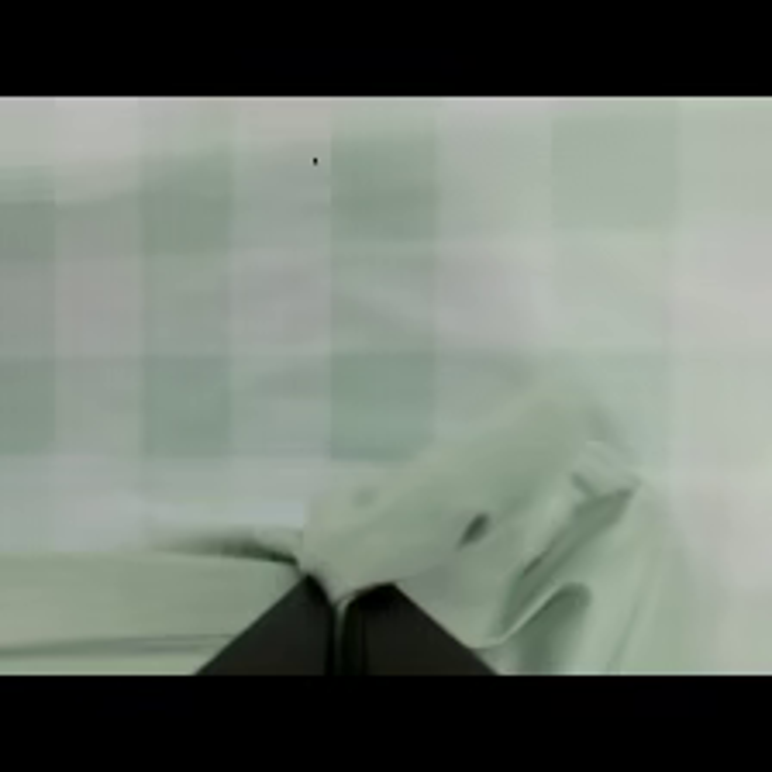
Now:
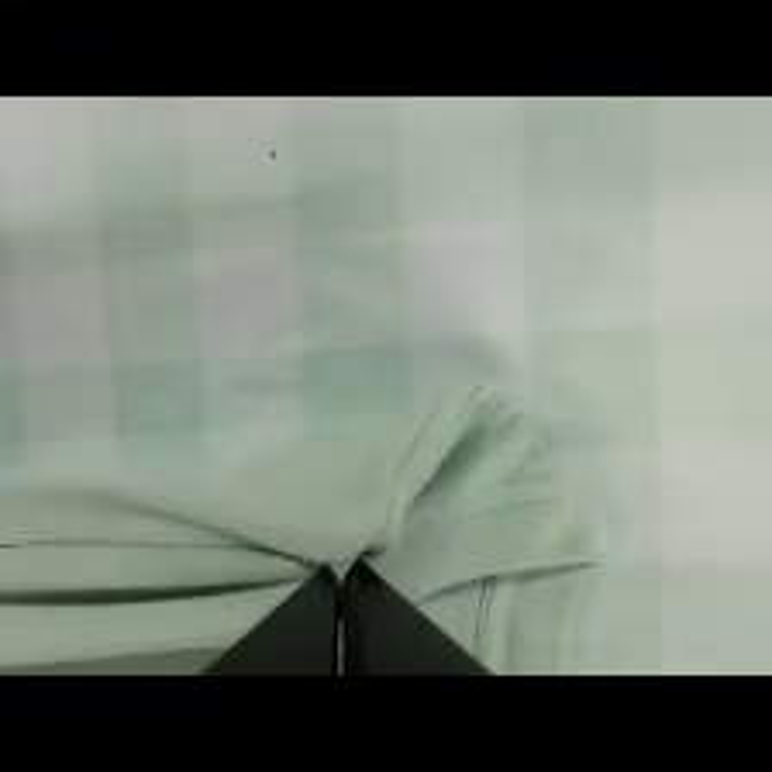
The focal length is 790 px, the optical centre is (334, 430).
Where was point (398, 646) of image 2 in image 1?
on the gripper
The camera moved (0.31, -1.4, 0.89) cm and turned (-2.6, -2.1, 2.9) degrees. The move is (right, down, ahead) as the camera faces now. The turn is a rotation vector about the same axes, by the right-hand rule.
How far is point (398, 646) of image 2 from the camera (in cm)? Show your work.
Same point in image 1: it moves with the camera, so can't triangulate
Estimated depth ≈ 14.3 cm
